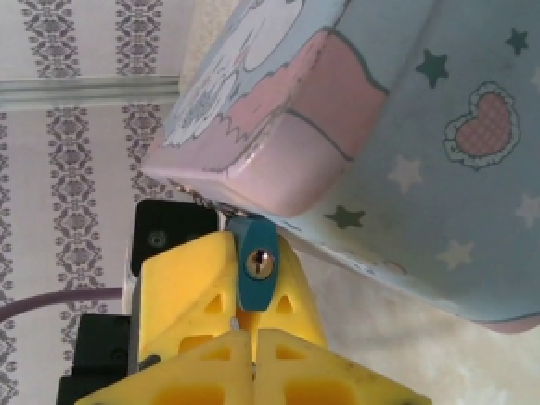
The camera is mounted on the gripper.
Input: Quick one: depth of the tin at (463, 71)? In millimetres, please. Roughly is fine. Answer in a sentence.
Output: I'd estimate 84 mm.
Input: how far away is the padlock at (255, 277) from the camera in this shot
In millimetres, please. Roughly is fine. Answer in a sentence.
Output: That's 125 mm.
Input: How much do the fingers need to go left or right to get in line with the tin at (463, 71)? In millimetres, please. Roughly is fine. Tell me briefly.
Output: 38 mm to the right, approximately.
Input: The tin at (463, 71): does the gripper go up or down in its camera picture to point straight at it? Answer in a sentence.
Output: The gripper should go up.
